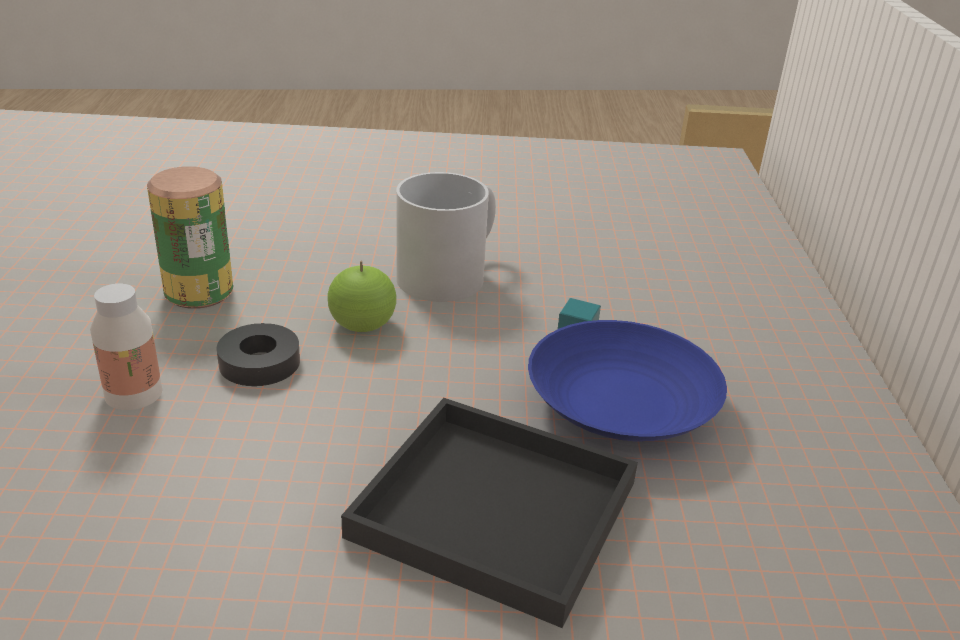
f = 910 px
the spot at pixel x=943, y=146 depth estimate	82 centimetres
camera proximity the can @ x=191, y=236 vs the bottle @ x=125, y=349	The bottle
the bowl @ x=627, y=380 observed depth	81 centimetres
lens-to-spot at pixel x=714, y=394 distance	76 centimetres
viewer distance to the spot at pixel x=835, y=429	77 centimetres
